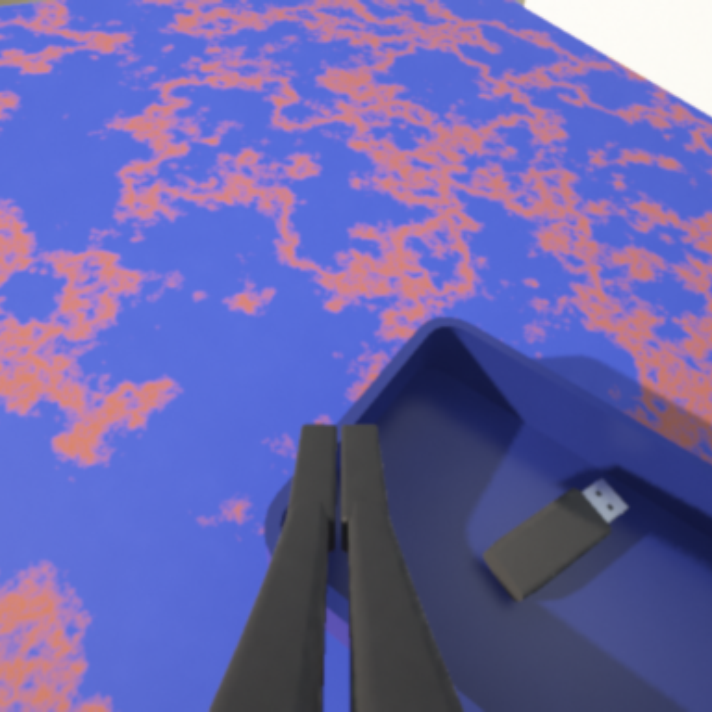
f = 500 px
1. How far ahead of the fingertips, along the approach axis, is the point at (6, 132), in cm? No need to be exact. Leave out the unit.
18
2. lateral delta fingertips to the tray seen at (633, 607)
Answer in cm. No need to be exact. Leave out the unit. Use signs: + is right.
9
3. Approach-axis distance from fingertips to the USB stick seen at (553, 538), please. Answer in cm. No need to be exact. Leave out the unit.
1
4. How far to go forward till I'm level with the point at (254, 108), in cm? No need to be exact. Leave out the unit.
22
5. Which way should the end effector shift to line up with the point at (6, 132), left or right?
left
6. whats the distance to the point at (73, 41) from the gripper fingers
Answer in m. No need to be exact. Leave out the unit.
0.35
